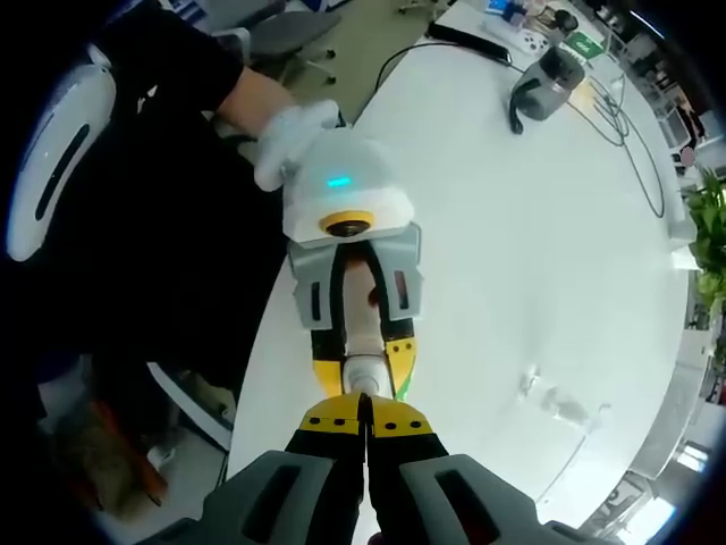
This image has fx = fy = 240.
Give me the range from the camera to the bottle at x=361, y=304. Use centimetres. About 23.5 cm from the camera.
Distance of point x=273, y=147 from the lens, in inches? Maybe 3.7 in.
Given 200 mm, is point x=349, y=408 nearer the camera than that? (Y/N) Y.
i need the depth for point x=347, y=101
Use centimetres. I'd say 97.1 cm.
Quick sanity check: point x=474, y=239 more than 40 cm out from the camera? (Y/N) N.
